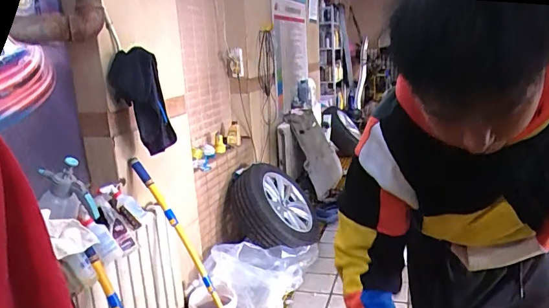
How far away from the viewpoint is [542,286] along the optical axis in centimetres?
104.0

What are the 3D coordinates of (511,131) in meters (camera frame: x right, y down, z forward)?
(0.311, -0.030, 0.565)

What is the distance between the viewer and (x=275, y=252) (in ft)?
9.305

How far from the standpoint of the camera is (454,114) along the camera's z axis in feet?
1.793

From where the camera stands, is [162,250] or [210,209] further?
[210,209]

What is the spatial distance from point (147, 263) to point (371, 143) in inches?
56.25

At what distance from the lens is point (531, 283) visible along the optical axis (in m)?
1.041

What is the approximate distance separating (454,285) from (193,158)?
6.709 ft

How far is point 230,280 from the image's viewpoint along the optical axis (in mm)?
2603

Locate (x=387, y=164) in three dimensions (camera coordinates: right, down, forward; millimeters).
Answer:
(206, 19, 782)

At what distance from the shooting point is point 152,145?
6.481 feet

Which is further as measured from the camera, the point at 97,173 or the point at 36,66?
the point at 97,173

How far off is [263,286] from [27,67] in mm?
1630

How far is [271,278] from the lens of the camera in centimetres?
247.1

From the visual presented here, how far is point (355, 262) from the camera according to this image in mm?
858

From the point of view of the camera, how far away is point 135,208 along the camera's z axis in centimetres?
183.8

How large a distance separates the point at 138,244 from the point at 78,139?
537 mm

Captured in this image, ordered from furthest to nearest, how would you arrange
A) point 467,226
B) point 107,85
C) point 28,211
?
point 107,85 > point 467,226 > point 28,211

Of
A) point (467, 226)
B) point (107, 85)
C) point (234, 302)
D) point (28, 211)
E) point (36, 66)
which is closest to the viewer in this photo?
point (28, 211)

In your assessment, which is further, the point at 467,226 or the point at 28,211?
the point at 467,226

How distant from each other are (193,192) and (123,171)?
0.652m

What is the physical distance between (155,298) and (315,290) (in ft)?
3.469

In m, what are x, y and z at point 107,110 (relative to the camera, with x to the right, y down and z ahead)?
(-0.739, -0.193, 1.895)
